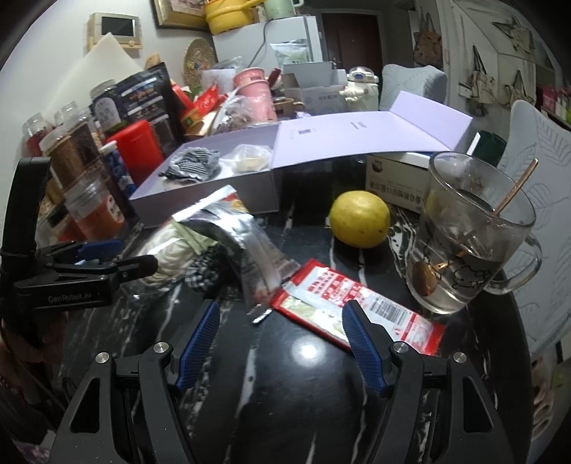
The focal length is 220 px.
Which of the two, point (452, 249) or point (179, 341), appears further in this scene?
point (452, 249)

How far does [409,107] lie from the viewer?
10.94 inches

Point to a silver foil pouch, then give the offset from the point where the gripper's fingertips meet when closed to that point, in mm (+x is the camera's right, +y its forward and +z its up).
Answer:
(246, 246), offset (-28, 42, 34)

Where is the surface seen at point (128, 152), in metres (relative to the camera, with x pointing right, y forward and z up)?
(-0.281, 0.307, 0.167)

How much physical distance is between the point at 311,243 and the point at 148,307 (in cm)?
19.2

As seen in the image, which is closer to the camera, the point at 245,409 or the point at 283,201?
the point at 245,409

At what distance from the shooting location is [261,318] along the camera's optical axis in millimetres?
176

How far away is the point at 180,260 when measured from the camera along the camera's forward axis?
0.717 feet

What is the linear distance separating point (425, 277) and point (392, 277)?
0.047m

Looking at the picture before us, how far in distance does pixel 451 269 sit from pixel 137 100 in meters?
0.588

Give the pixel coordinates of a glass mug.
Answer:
(467, 243)

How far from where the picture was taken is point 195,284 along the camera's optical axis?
184 millimetres

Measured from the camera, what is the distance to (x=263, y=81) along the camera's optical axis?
17.15 inches

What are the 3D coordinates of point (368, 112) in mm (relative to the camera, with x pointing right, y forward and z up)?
(167, 343, 250)

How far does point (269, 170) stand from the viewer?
0.239m

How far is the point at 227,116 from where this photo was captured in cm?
42.7

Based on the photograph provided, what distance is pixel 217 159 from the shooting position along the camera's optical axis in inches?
14.51

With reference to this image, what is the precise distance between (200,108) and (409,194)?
1.854 ft

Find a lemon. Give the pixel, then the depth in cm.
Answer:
(358, 223), 18.1 cm

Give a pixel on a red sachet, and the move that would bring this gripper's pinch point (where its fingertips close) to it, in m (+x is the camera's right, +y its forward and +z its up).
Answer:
(339, 292), offset (0.046, 0.044, -0.003)

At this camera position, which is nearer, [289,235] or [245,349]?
[245,349]
